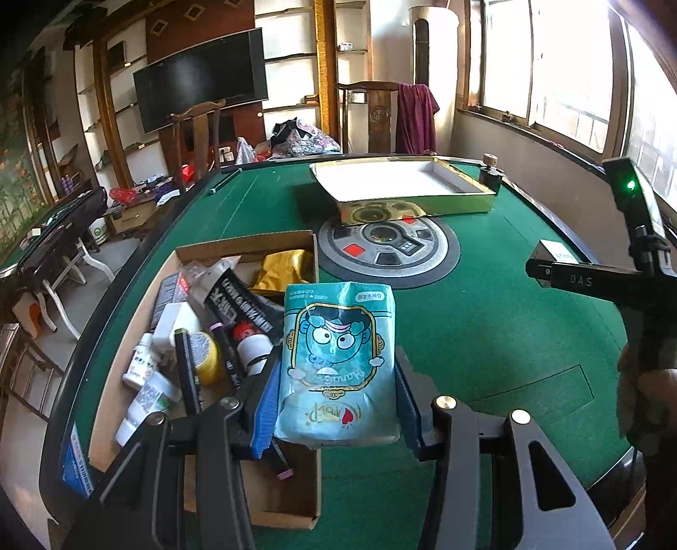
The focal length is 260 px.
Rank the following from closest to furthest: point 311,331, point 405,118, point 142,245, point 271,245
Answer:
1. point 311,331
2. point 271,245
3. point 142,245
4. point 405,118

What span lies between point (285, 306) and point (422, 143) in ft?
4.373

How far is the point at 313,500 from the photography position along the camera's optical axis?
13.7cm

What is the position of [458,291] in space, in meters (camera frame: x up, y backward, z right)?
(-0.007, -0.288, 0.145)

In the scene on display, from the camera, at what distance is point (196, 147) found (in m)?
0.900

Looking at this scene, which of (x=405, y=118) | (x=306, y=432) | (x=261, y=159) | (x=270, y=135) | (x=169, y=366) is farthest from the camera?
(x=270, y=135)

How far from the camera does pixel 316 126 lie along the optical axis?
6.470ft

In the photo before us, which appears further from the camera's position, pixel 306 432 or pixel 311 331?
pixel 311 331

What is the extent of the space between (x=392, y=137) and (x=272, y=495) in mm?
1477

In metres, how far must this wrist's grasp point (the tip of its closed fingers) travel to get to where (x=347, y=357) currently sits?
0.027

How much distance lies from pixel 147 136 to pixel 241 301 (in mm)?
2770

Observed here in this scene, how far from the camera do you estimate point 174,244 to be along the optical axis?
393 mm

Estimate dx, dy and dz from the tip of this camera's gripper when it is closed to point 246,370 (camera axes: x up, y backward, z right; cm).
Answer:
(-3.3, -5.8, -7.2)

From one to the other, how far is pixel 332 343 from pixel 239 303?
147 mm

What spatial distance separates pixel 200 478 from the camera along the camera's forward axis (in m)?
0.043

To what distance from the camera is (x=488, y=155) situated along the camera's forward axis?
46.3 centimetres

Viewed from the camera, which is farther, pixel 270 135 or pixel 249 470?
pixel 270 135

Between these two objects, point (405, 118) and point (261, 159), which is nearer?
point (405, 118)

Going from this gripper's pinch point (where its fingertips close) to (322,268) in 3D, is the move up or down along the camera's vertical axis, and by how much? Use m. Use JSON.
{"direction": "up", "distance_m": 0.056}

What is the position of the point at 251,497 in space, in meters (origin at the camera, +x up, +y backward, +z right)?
(-0.157, -0.136, -0.064)

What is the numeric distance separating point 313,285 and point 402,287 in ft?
0.633

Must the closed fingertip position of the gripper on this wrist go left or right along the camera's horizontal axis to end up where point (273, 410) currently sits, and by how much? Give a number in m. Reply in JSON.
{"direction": "left", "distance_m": 0.023}

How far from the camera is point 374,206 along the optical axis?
0.383 meters

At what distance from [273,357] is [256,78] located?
2.288 metres

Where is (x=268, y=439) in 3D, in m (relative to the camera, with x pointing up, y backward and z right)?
(-0.052, -0.075, -0.023)

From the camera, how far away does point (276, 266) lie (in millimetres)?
278

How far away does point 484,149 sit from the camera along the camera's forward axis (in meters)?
1.453
